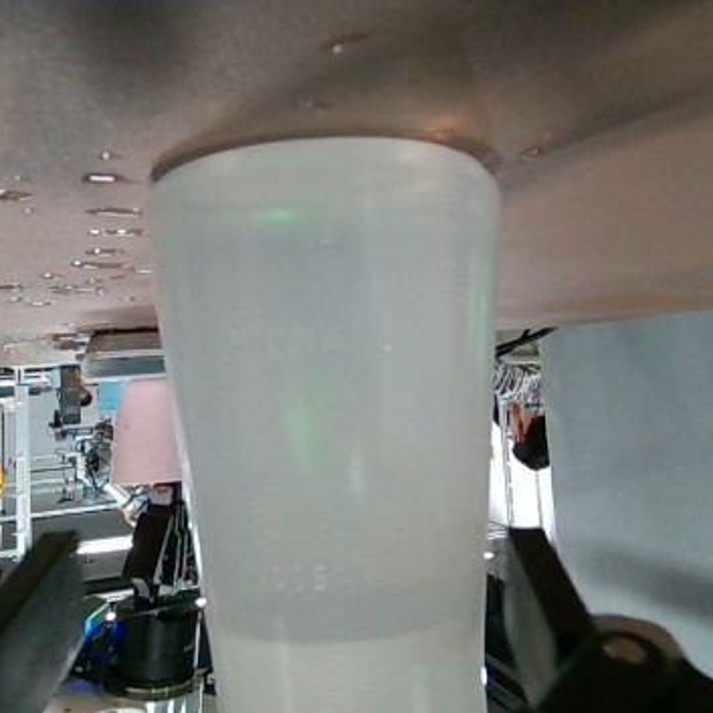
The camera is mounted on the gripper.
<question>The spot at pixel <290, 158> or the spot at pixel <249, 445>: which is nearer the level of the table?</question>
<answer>It's the spot at pixel <290, 158>.</answer>
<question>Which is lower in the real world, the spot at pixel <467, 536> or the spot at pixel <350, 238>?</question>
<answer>The spot at pixel <350, 238> is lower.</answer>
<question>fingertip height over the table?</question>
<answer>The drop is 7.5 centimetres.</answer>
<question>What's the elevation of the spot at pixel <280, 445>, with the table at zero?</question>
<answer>Its height is 5.1 centimetres.</answer>
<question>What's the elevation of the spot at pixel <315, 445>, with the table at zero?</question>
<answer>Its height is 5.1 centimetres.</answer>
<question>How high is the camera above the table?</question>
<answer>The camera is at 3.8 centimetres.</answer>
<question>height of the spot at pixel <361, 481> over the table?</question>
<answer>Its height is 5.7 centimetres.</answer>
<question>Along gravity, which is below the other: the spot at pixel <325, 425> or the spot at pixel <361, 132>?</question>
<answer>The spot at pixel <361, 132> is lower.</answer>
